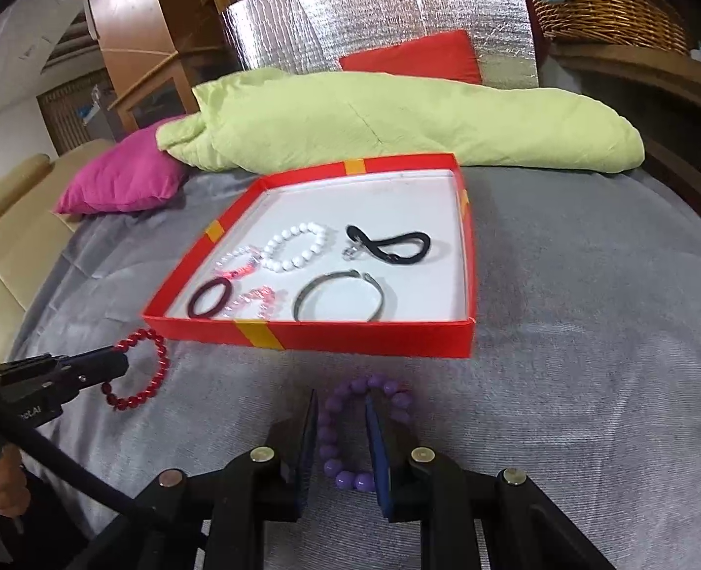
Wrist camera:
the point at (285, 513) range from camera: 2.3 inches.
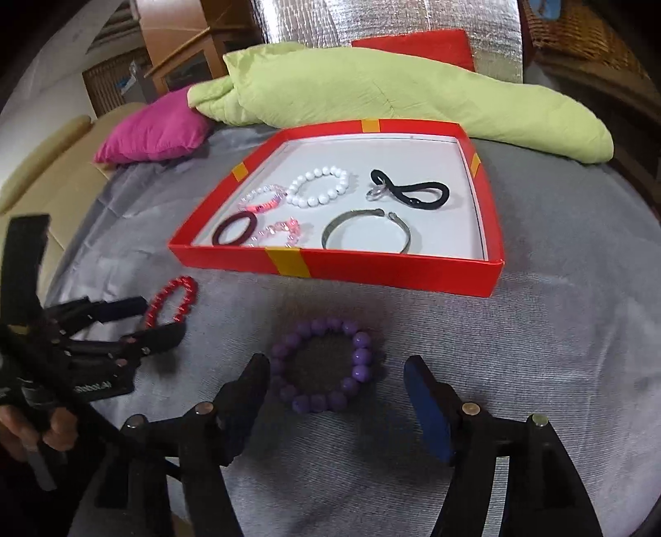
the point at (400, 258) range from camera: 5.1 inches.
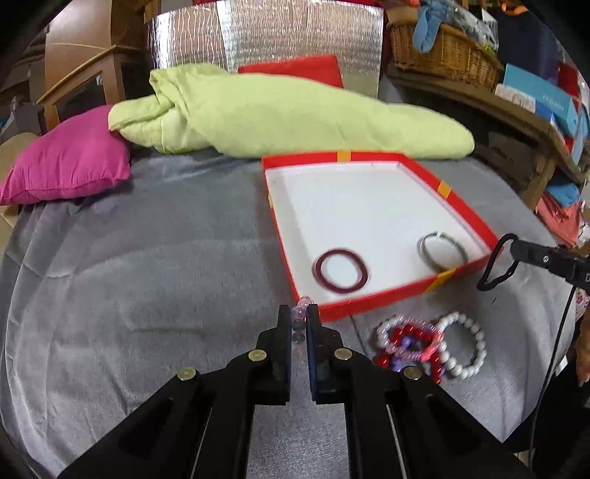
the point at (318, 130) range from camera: 14.8 inches.
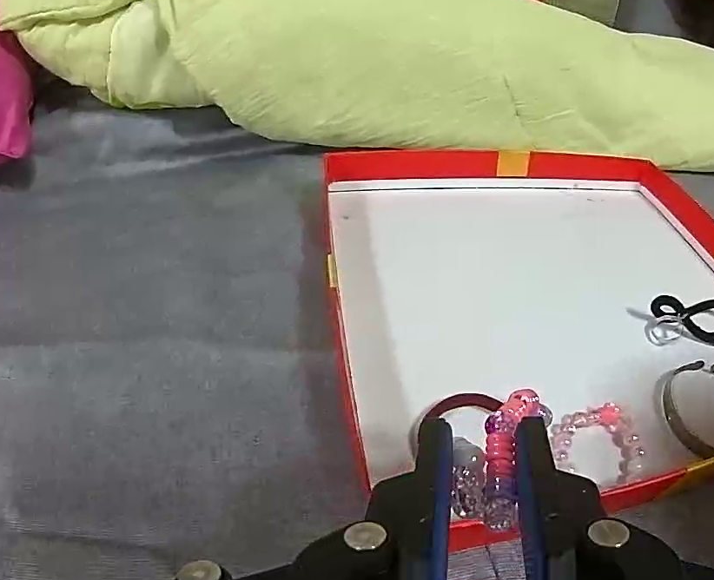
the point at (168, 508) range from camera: 7.9 inches.
